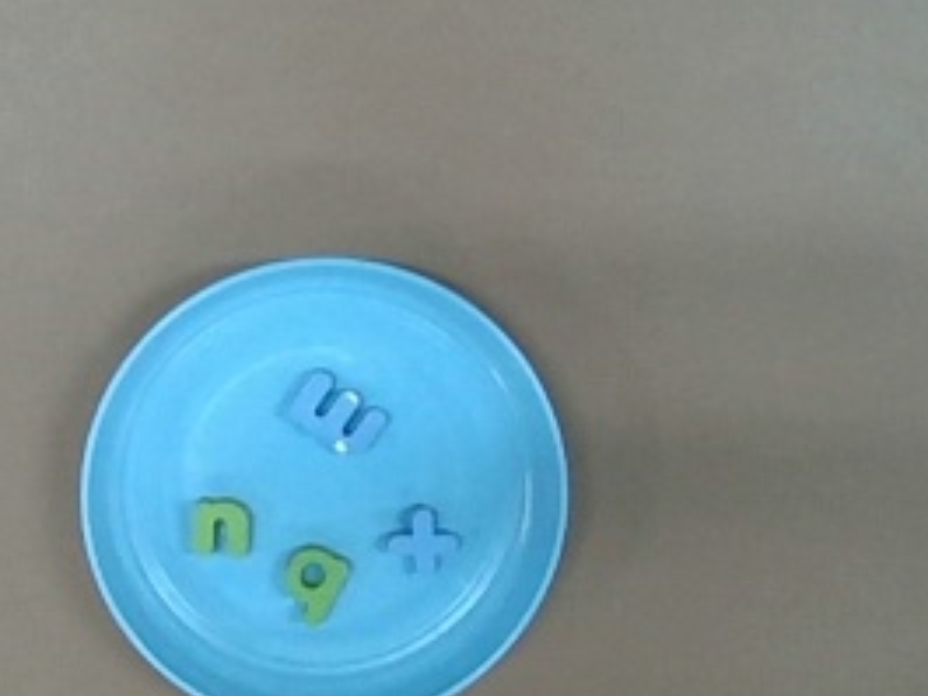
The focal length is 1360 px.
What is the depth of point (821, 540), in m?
0.594
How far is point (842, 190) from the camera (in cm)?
57.6
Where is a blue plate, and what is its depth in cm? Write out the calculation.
Pixel: (323, 505)
Edges: (82, 494), (565, 494)
Apparent size = 565 − 82 = 483 px
Real size ≈ 19.8 cm
Distance = focal length × real size / apparent size = 1360 × 19.8 / 483 = 55.8 cm
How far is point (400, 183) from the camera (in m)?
0.569
